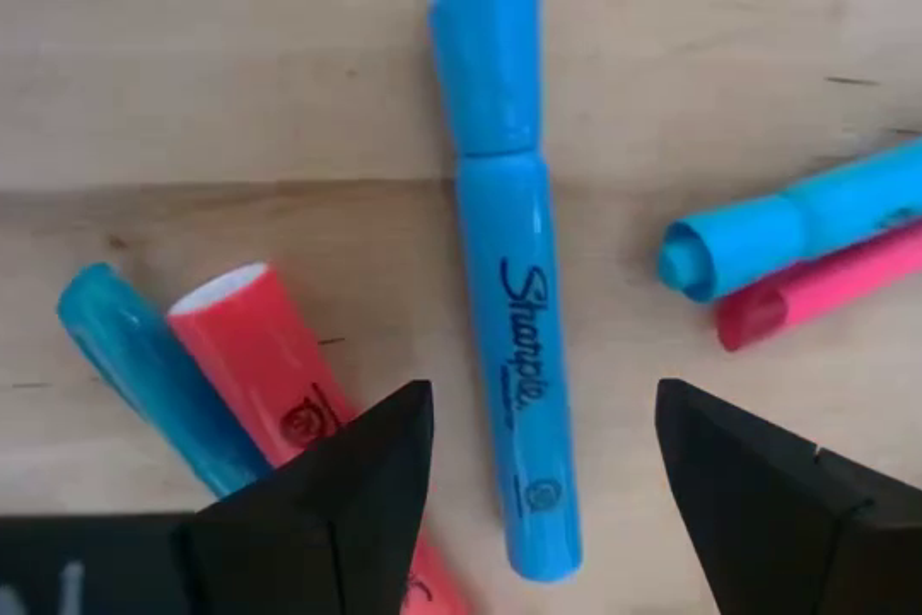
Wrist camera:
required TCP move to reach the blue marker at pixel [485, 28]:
12mm to the left, 67mm up and 4mm back
